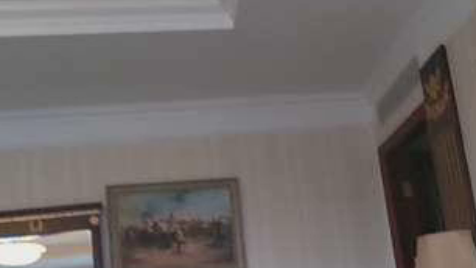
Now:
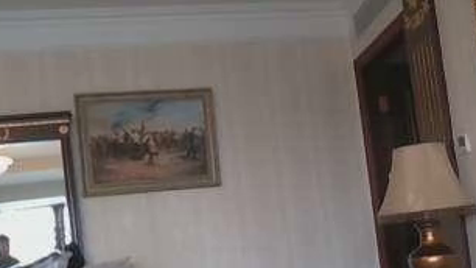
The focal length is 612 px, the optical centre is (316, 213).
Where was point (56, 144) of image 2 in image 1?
[87, 233]
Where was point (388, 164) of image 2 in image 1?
[413, 251]
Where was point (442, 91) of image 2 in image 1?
[465, 178]
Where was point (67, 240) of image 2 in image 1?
out of view
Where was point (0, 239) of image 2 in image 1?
out of view
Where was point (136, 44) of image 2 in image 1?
[166, 137]
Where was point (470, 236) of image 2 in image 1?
out of view
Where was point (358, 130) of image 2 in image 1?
[383, 215]
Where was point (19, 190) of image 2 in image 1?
out of view
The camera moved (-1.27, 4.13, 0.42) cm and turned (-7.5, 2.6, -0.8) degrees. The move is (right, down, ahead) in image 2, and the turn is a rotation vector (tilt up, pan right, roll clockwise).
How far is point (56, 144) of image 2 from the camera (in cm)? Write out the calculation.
In image 1: (87, 233)
Lens distortion: small
Without the rotation = (87, 233) rotated by (7.5, -2.6, 0.8) degrees = (54, 149)
Parallax in y = 149 - 144 = 5 px, too small to triangulate
Depth ~ 349.6 cm
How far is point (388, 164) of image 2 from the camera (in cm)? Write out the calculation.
In image 1: (413, 251)
Lens distortion: small
Without the rotation = (413, 251) rotated by (7.5, -2.6, 0.8) degrees = (385, 172)
Parallax in y = 172 - 164 = 8 px, too small to triangulate
Depth ~ 390.4 cm
